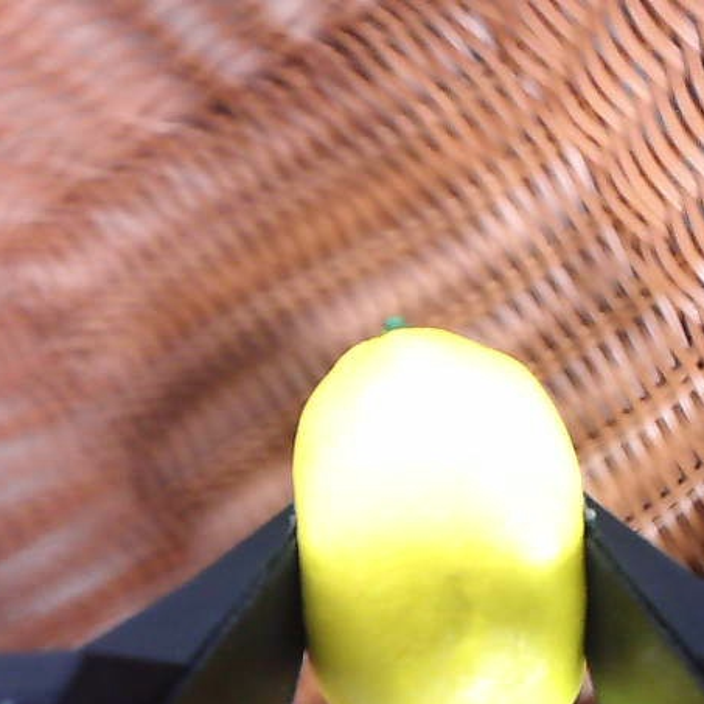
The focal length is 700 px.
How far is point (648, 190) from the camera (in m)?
0.161
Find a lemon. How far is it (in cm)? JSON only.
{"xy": [439, 482], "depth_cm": 9.5}
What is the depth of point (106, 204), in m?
0.179
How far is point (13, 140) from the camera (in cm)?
16.0
